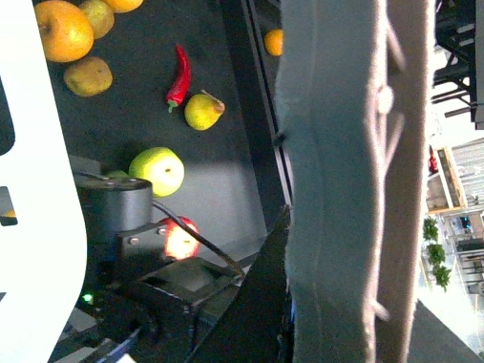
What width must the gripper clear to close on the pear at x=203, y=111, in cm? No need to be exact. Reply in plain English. The width across the pear at x=203, y=111 works out to 7 cm.
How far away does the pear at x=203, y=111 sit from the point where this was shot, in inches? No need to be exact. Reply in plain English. The pear at x=203, y=111 appears at a camera distance of 29 in.
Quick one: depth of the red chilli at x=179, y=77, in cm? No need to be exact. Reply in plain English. From where the picture was taken, the red chilli at x=179, y=77 is about 74 cm away.
